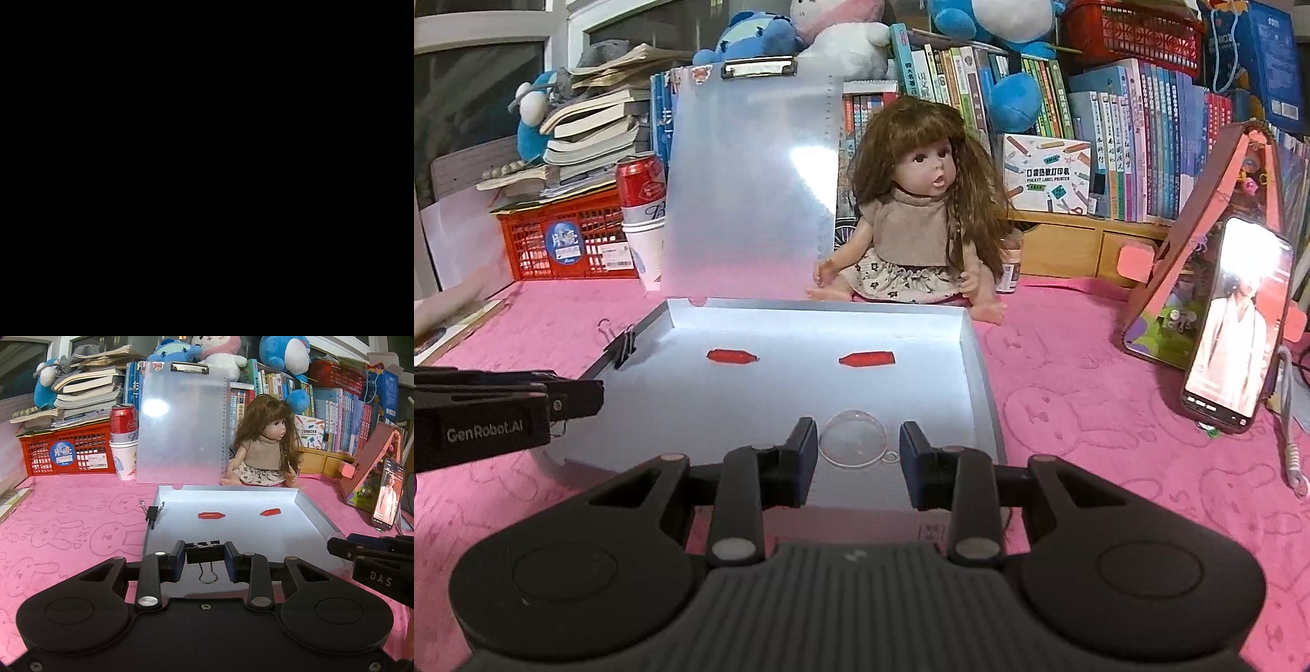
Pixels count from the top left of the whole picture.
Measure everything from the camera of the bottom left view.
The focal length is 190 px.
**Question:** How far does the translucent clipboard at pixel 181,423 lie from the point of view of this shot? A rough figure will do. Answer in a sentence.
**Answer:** Its depth is about 441 mm.

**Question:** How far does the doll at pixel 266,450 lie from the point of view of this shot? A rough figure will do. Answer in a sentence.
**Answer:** Its depth is about 449 mm.

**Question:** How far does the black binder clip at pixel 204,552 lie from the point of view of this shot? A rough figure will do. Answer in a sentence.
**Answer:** Its depth is about 138 mm.

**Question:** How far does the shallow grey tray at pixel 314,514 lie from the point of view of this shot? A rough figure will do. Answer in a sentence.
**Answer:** Its depth is about 335 mm.

